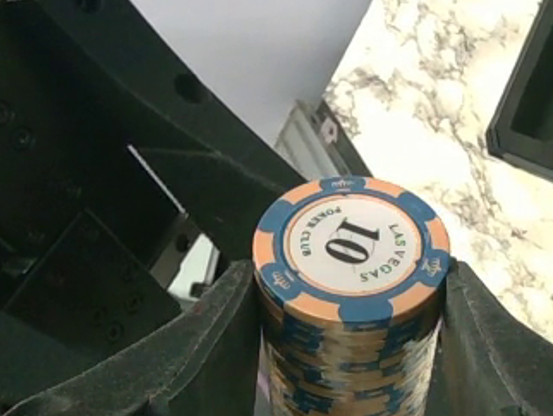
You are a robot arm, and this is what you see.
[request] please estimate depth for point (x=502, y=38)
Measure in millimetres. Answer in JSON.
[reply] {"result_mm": 509}
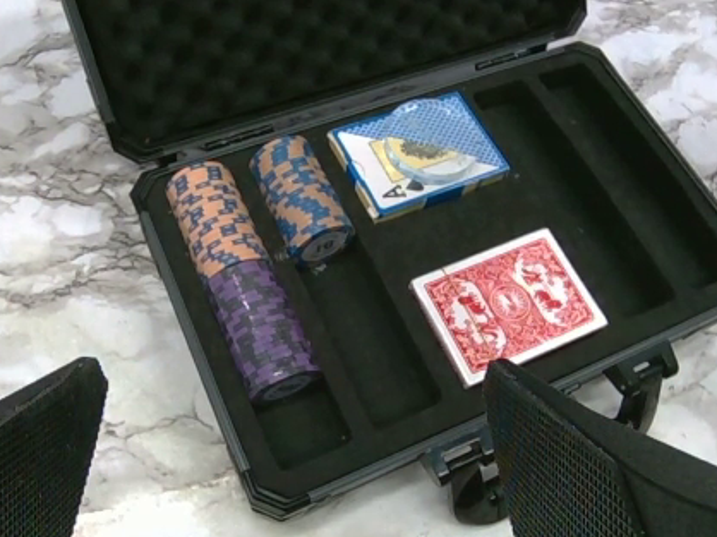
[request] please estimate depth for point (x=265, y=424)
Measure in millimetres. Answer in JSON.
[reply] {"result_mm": 347}
